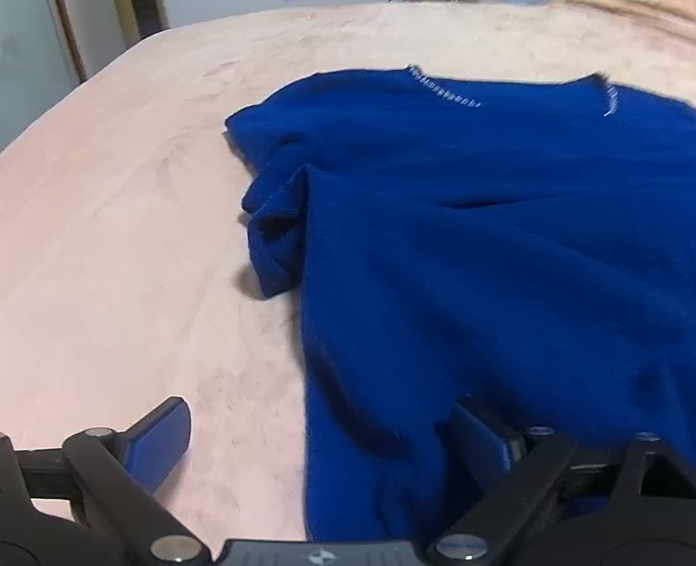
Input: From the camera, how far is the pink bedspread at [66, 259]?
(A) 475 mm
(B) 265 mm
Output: B
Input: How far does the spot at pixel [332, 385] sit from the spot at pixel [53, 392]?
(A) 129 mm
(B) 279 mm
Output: A
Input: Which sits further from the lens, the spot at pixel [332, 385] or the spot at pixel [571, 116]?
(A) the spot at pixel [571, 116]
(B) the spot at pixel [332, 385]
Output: A
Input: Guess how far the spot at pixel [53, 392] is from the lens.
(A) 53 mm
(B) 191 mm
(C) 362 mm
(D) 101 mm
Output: B
